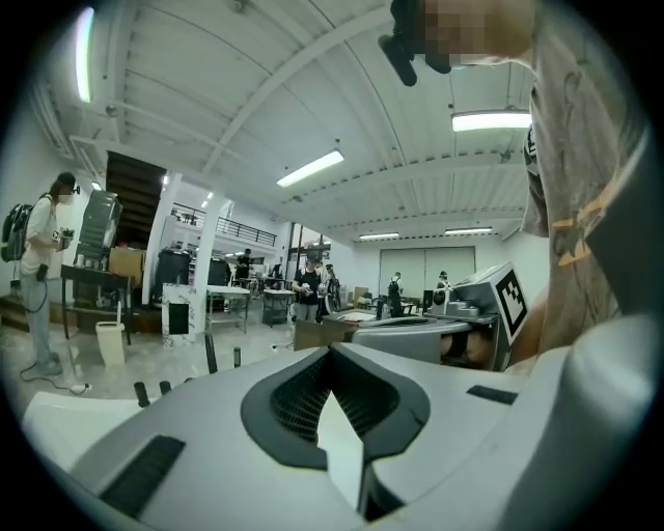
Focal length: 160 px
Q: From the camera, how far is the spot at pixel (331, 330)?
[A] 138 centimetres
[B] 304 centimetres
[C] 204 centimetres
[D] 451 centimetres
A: A
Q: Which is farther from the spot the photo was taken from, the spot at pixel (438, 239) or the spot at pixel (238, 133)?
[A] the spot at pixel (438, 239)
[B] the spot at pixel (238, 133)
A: A
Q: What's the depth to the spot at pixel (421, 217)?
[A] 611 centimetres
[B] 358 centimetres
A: B
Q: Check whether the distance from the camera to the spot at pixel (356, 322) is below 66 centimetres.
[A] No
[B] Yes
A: A
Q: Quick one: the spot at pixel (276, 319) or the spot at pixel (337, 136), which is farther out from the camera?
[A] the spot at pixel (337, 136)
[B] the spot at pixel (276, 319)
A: B
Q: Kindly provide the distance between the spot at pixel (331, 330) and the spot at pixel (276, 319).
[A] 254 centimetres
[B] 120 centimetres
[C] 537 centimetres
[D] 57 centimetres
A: A
